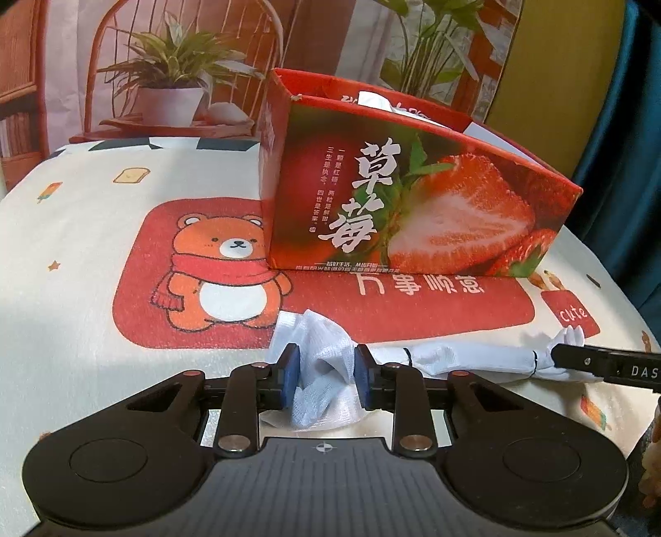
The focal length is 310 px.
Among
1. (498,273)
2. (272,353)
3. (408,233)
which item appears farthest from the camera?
(498,273)

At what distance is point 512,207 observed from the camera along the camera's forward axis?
0.732 ft

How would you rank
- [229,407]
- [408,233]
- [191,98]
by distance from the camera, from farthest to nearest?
[191,98], [408,233], [229,407]

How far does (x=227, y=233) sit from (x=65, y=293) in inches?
5.68

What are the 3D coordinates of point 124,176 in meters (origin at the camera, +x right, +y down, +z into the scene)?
(-0.235, -0.121, 0.295)

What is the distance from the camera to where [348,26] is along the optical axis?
17.00 inches

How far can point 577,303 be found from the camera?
0.951 ft

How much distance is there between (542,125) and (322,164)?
0.72 m

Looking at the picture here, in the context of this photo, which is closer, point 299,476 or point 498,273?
point 299,476

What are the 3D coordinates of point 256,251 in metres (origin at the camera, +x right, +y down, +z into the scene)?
(-0.053, -0.021, 0.240)

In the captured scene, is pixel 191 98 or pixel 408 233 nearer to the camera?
pixel 408 233

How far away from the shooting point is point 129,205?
254mm

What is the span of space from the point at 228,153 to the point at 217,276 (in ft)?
0.81

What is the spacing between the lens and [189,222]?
0.25m

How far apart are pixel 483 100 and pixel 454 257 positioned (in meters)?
0.56

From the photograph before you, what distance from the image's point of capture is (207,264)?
21.8cm

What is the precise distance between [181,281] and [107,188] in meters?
0.18

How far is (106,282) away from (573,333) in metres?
0.37

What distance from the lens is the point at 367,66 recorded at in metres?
0.50

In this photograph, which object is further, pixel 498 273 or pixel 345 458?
pixel 498 273

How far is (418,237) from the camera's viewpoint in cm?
23.0

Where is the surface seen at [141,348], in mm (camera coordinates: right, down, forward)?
(-107, 41, 155)

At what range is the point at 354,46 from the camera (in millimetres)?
462
